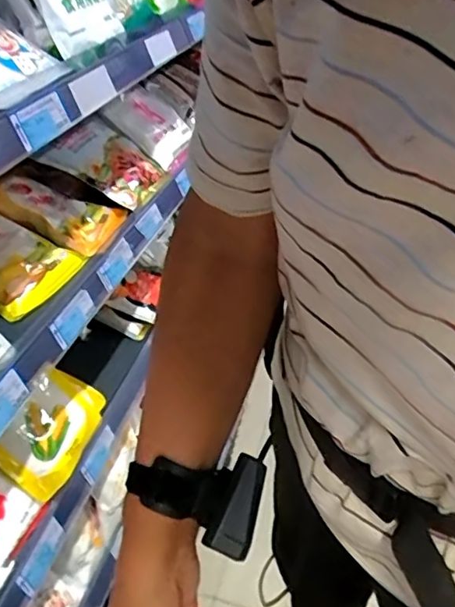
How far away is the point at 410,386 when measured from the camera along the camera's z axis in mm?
247

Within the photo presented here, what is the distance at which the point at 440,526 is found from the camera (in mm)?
334

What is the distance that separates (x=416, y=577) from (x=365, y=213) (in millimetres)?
235

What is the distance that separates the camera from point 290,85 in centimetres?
24.6

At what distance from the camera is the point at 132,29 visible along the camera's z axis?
26.87 inches

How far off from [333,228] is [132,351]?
2.320 ft

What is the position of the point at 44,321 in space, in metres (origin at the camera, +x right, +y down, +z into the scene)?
(-0.201, 0.020, 0.596)

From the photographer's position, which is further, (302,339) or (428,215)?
(302,339)

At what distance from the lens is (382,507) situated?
34.5cm

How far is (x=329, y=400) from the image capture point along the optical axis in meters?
0.345

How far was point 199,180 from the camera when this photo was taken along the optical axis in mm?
338

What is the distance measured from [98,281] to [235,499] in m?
0.372

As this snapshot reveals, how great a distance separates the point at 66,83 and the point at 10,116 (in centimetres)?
10.3

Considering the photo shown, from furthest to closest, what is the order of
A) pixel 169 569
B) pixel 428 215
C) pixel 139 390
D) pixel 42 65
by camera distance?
pixel 139 390
pixel 42 65
pixel 169 569
pixel 428 215

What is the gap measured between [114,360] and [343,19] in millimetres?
743

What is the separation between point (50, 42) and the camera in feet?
1.903

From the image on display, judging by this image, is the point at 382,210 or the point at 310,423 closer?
the point at 382,210

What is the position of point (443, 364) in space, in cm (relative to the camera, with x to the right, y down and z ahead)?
(8.6, 2.4, 22.1)

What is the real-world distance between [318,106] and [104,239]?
0.543 meters

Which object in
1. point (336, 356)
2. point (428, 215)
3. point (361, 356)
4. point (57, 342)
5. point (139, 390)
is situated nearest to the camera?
point (428, 215)

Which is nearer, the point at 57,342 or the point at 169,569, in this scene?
the point at 169,569

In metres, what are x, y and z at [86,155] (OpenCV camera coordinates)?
(-0.216, -0.225, 0.827)

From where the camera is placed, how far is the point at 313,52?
0.218 meters
